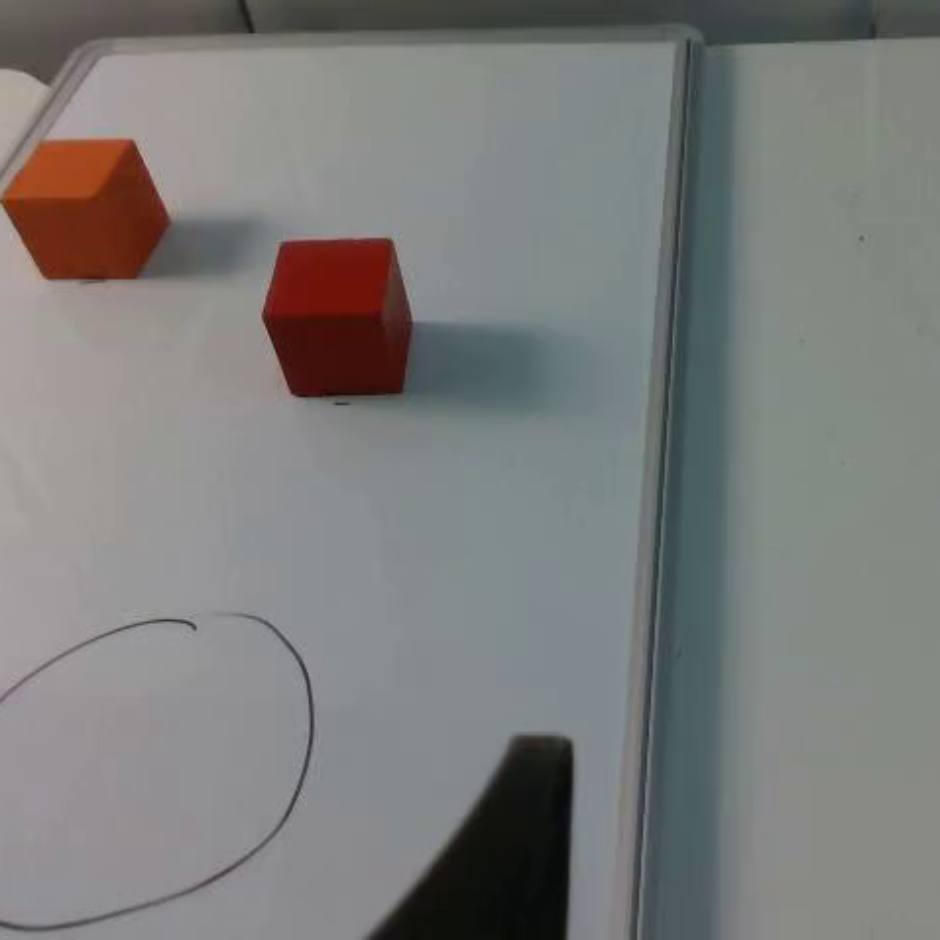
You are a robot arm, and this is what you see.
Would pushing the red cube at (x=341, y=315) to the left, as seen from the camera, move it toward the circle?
yes
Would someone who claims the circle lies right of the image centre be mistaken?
yes
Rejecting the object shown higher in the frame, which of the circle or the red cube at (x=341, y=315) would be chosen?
the circle
